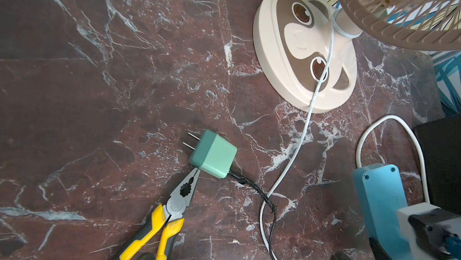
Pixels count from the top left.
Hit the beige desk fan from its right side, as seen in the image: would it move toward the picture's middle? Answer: yes
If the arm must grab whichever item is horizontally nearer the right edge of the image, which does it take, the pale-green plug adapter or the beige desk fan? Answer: the beige desk fan
